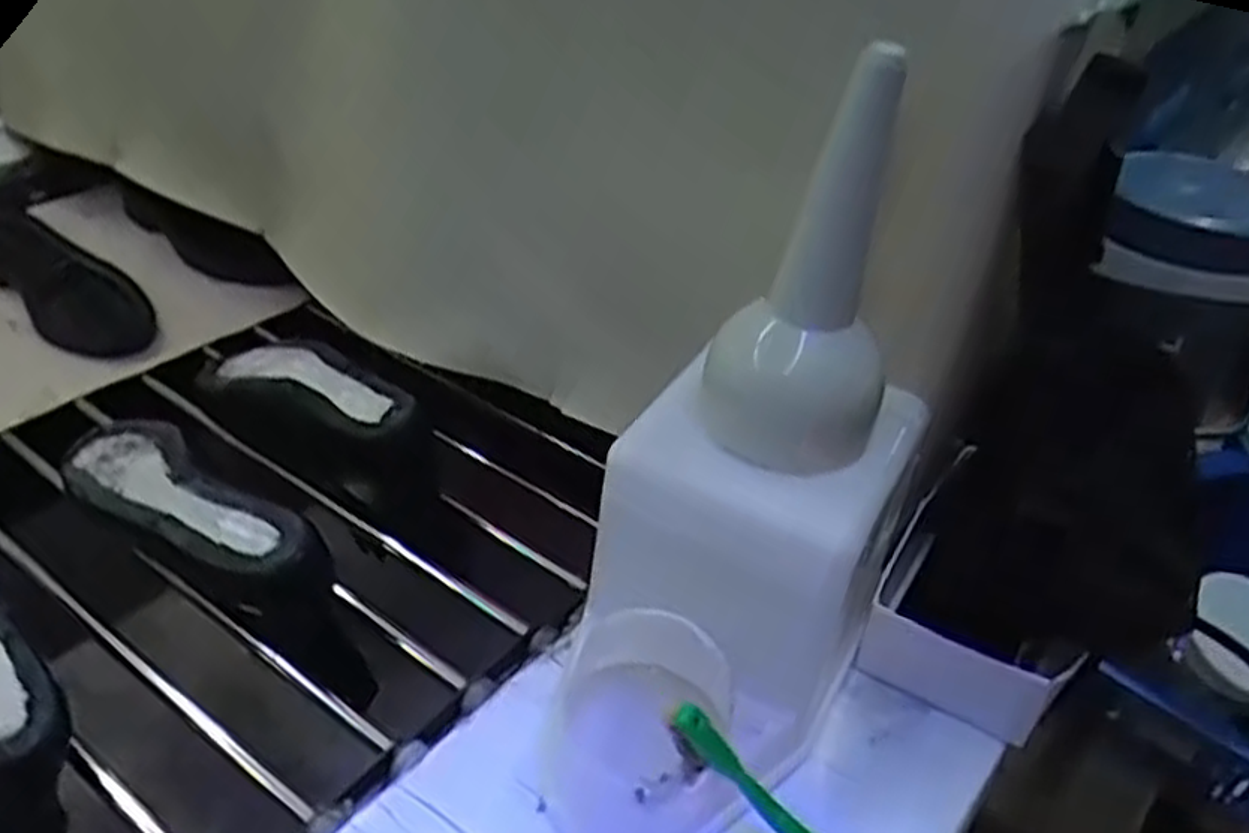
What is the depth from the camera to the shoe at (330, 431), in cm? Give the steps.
Opposite edges: (223, 357), (431, 500)
Physical span across the line of sight ~ 18.8 cm
Span in the image = sqrt((431 - 223)**2 + (500 - 357)**2) = 252 px
Focal length ~ 1010 px
Depth = focal length * physical span / span in the image = 1010 * 18.8 / 252 = 75.3 cm
